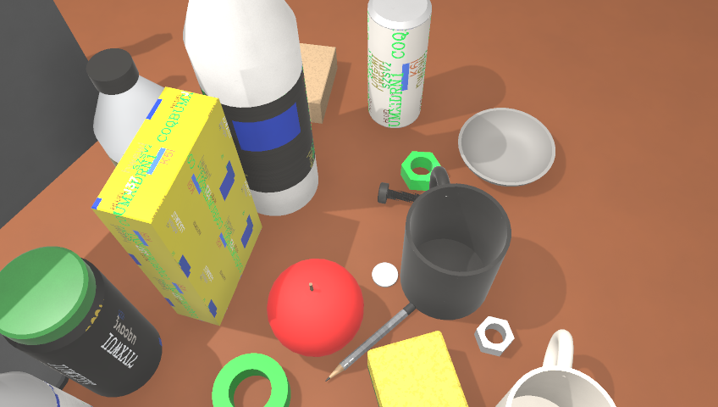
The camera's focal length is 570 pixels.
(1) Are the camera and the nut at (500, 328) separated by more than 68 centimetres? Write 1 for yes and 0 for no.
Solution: 0
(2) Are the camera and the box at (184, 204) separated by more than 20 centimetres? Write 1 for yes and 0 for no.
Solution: 1
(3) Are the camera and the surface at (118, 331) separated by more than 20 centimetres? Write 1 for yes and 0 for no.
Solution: 1
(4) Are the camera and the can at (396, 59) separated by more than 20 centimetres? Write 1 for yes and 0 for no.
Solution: 1
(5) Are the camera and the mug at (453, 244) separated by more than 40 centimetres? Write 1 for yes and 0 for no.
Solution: 1
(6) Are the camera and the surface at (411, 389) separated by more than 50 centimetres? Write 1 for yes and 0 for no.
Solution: 0
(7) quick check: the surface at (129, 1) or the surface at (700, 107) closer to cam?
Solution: surface at (700, 107)
